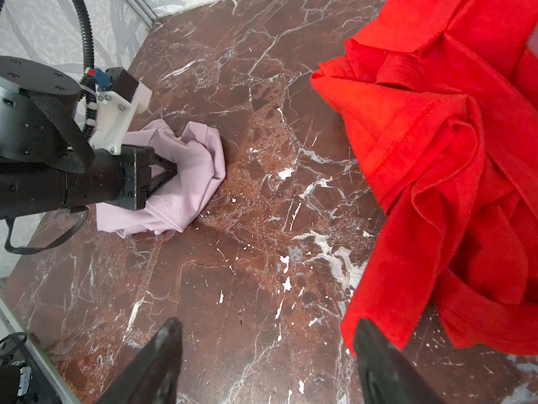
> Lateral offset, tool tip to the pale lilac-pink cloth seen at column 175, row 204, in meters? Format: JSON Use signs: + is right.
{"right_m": -0.116}
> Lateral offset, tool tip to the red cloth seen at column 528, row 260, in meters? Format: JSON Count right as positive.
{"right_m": 0.174}
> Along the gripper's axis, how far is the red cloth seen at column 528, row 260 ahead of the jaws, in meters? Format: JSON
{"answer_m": 0.069}
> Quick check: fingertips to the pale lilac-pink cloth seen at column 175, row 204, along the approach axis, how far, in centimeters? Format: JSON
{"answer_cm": 24.6}
